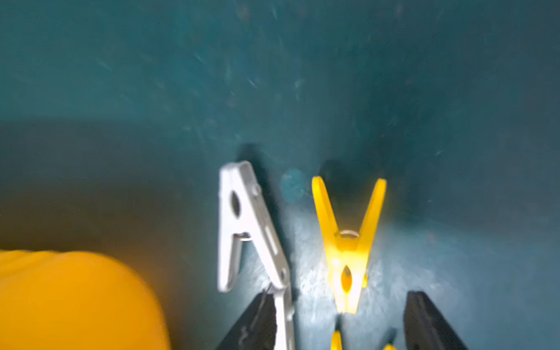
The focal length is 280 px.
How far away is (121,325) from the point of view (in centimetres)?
13.5

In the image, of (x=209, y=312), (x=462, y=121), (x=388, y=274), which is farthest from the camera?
(x=209, y=312)

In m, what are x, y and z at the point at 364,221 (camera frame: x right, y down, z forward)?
(0.037, 0.019, 0.118)

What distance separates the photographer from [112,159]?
15.2 cm

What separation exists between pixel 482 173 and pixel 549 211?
32 millimetres

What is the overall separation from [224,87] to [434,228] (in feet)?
0.366

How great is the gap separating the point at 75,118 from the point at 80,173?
25mm

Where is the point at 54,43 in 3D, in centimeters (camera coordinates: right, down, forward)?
(-10.6, -5.9, 14.9)

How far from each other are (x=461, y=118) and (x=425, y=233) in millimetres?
49

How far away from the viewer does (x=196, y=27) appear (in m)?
0.128

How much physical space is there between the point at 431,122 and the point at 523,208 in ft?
0.173

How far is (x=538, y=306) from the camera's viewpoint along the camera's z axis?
0.359 feet

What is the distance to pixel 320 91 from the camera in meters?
0.118

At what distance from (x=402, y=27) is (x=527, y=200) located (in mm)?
87

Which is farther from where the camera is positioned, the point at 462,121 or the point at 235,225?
the point at 235,225

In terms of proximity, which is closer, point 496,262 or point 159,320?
point 496,262

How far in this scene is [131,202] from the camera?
15.3 centimetres

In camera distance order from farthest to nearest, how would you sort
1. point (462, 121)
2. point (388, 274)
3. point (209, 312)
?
1. point (209, 312)
2. point (388, 274)
3. point (462, 121)

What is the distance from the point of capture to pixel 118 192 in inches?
6.07

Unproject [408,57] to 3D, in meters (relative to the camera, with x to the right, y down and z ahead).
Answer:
(0.053, -0.046, 0.106)

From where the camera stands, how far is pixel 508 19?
9.3cm

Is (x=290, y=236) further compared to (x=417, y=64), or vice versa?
(x=290, y=236)

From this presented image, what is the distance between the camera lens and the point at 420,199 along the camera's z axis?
4.53 inches
